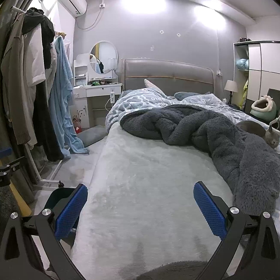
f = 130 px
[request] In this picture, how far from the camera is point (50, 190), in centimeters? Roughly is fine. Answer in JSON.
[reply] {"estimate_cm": 81}
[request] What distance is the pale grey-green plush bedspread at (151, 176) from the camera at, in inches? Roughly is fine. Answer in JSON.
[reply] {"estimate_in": 15}
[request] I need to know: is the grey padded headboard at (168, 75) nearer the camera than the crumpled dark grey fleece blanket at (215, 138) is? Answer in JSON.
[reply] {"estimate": false}
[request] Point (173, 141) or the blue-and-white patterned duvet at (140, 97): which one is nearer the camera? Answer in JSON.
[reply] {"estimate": "point (173, 141)"}
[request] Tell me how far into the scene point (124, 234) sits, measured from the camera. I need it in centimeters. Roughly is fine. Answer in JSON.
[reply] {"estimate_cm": 20}
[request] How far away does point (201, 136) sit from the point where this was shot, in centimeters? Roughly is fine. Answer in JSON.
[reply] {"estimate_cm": 47}
